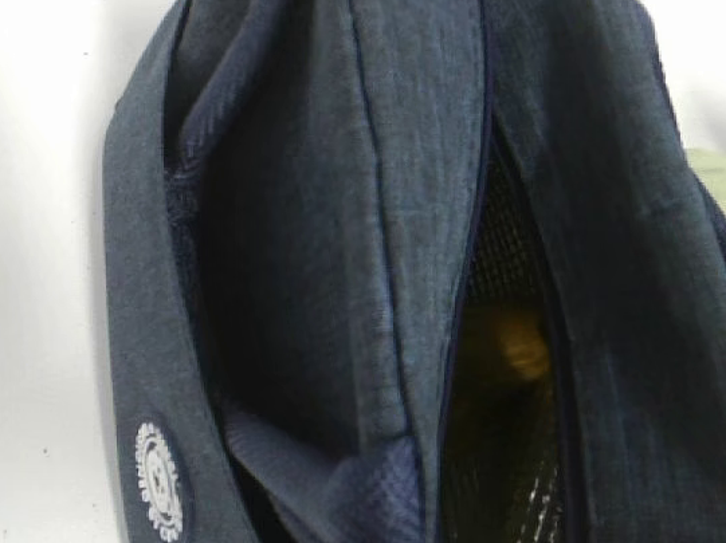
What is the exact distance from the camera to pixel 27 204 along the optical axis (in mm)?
233

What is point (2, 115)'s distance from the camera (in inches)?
9.21

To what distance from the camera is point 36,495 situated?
0.220m

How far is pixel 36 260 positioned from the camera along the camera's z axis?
0.759ft

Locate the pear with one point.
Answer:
[513,346]

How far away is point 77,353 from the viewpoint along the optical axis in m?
0.230
